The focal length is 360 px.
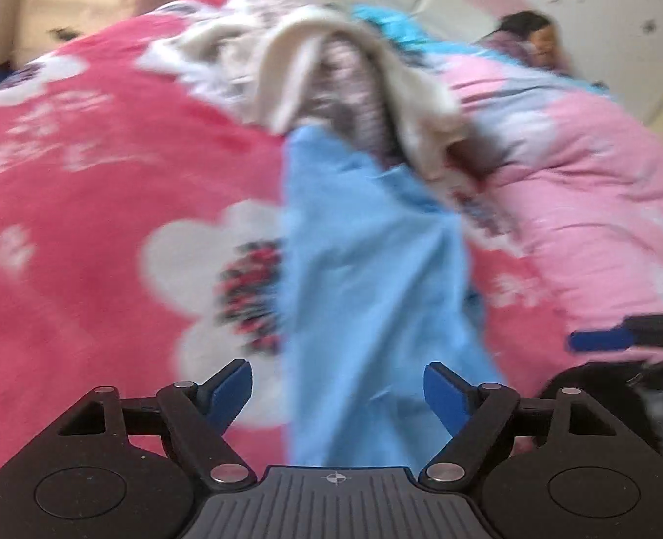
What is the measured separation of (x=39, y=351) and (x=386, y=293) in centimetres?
28.3

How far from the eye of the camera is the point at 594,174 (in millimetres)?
517

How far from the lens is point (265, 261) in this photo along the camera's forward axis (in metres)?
0.306

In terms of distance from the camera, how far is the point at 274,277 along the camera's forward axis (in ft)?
0.976

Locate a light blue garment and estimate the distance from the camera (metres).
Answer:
(366, 273), 0.338 metres

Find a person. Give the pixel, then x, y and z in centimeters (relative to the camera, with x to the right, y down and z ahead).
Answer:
[532, 38], at (69.7, -82.2, 95.1)

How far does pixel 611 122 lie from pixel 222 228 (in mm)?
666

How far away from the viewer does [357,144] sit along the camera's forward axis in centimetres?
51.8

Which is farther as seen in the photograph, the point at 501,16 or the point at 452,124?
the point at 501,16

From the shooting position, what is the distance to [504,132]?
0.602 metres

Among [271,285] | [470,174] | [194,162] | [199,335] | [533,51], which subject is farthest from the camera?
[533,51]

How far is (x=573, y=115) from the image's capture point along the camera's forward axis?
1.661 feet

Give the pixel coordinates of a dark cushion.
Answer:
(604, 400)

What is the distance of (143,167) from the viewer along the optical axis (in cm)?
30.5

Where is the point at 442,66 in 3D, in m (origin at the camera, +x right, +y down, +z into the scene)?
(0.244, -0.454, 0.696)

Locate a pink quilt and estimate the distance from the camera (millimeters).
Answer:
[604,195], 482 millimeters

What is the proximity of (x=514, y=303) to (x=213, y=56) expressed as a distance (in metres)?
0.567

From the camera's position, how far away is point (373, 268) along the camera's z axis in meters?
0.345

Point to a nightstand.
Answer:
(73, 5)

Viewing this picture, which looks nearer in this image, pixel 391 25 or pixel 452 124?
pixel 452 124

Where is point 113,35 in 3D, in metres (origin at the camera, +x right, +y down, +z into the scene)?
(-0.380, -0.409, 0.453)

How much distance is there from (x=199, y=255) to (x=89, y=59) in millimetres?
396

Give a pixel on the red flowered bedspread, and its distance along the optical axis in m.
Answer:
(92, 253), 0.226 m
